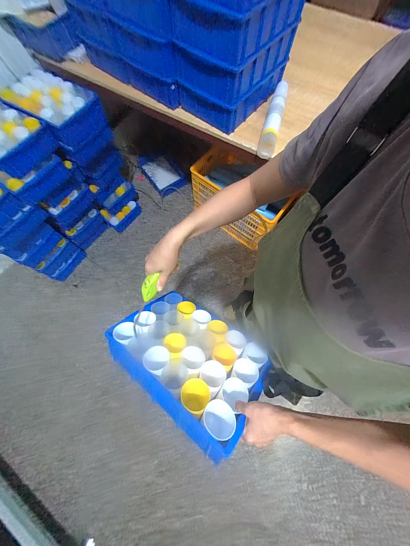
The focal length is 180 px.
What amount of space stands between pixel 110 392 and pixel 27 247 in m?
0.951

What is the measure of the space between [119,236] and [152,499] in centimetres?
157.0

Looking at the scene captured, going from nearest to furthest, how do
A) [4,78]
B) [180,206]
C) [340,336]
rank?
[340,336] < [4,78] < [180,206]

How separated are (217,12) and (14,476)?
2024mm

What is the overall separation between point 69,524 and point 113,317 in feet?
3.191

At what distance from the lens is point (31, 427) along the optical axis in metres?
1.015

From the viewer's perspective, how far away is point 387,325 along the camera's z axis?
155 millimetres

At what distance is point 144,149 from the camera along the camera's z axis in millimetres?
1462

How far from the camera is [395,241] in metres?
0.154

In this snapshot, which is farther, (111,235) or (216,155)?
(111,235)

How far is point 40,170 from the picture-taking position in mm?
847

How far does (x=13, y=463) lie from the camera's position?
957 mm

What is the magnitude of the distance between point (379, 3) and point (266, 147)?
202.6 cm

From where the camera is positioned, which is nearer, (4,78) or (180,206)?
(4,78)

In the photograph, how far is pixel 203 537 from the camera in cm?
91.1

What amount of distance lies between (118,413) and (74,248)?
3.498ft

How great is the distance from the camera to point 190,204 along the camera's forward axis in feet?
5.057

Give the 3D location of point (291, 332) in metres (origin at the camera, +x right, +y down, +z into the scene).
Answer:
(0.119, 0.082, 0.254)

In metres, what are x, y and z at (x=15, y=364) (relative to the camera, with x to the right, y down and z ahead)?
(-1.122, 0.542, 1.091)

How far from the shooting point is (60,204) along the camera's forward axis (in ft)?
3.343

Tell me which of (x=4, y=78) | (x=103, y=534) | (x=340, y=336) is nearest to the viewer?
(x=340, y=336)

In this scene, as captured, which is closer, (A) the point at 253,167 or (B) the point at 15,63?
(B) the point at 15,63

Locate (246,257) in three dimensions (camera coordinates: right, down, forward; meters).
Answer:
(0.315, -0.120, 1.388)
